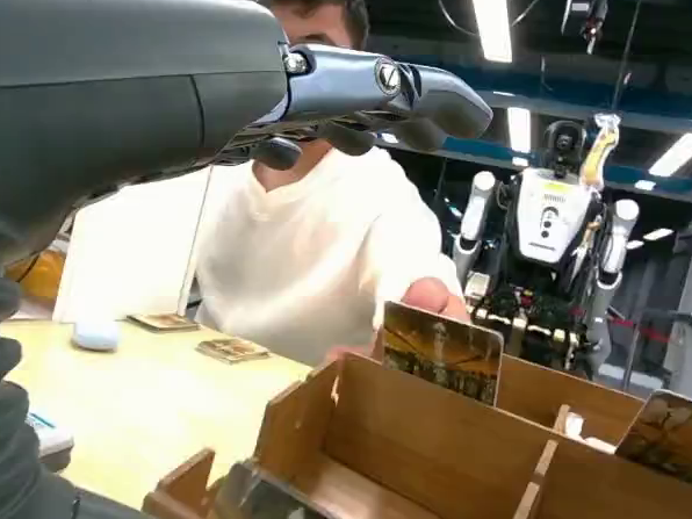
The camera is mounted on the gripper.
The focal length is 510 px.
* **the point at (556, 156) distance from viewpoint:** 1.99m
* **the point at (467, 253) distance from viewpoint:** 2.07m
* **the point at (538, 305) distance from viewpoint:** 2.00m
